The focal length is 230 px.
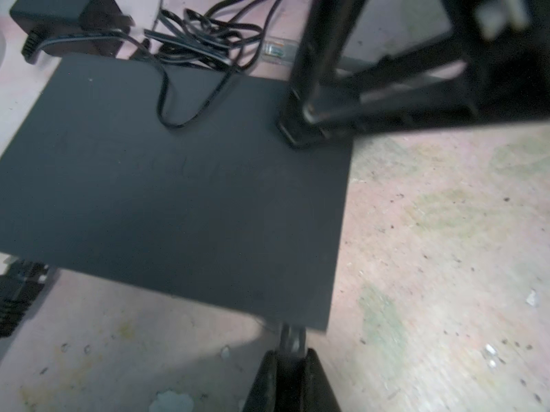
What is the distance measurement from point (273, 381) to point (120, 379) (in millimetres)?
73

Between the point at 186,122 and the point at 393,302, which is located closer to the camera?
the point at 393,302

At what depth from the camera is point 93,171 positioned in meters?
0.12

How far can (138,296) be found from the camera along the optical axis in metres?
0.11

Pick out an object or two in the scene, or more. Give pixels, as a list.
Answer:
- black cable plug (13, 288)

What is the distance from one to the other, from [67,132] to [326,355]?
160 mm

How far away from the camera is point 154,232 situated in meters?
0.10

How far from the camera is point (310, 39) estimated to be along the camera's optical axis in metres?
0.08

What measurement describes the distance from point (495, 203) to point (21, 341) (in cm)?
23.4

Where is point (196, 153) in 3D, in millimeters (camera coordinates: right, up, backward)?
(-36, 22, -112)

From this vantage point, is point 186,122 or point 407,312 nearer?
point 407,312

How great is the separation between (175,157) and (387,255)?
108mm

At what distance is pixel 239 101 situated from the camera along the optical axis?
11.9cm

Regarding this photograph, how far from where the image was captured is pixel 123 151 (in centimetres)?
11.8

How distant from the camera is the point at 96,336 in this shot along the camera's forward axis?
0.11 m

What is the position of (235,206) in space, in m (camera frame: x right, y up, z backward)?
(-0.016, -0.001, -0.099)

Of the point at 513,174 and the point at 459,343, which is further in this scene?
the point at 513,174

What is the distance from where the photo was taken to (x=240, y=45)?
0.16 meters
